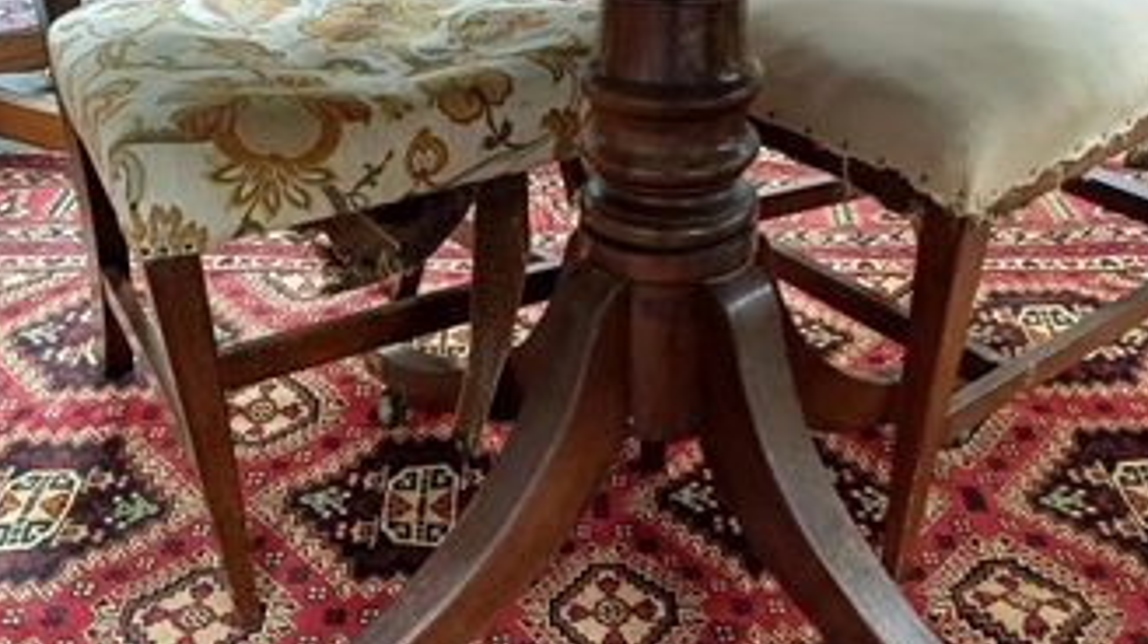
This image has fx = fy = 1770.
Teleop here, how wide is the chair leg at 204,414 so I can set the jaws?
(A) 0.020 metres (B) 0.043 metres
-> B
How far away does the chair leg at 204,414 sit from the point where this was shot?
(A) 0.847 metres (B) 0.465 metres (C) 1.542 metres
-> C
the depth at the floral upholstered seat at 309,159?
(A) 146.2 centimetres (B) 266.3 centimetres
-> A
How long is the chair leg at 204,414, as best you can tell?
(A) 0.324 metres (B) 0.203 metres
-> A
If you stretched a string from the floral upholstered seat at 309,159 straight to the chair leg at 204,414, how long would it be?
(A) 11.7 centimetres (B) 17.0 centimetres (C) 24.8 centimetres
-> C
